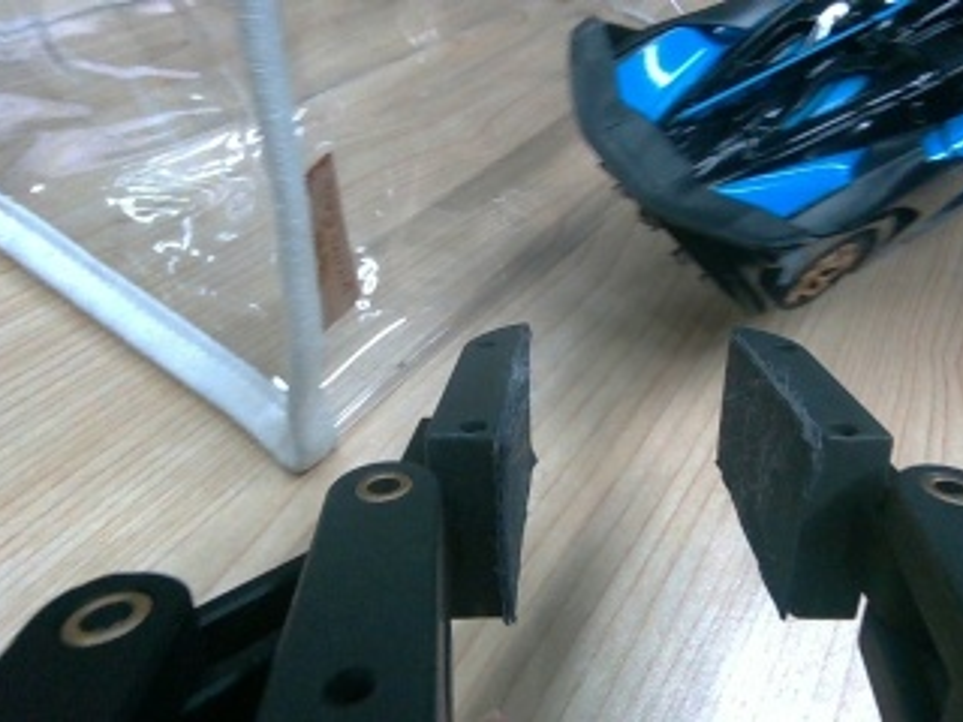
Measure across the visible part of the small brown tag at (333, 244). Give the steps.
Physical size ≈ 3.1 cm
Opposite edges: (321, 158), (343, 313)
Size in the image = √((343 - 321)² + (313 - 158)²) = 157 px
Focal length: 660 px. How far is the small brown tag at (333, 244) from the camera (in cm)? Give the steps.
Distance = focal length × physical size / size in the image = 660 × 3.1 / 157 = 13.0 cm
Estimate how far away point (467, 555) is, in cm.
7.4
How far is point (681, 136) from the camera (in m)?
0.127
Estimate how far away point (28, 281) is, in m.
0.154
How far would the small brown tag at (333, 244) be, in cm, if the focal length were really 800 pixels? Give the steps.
Distance = focal length × physical size / size in the image = 800 × 3.1 / 157 = 15.8 cm
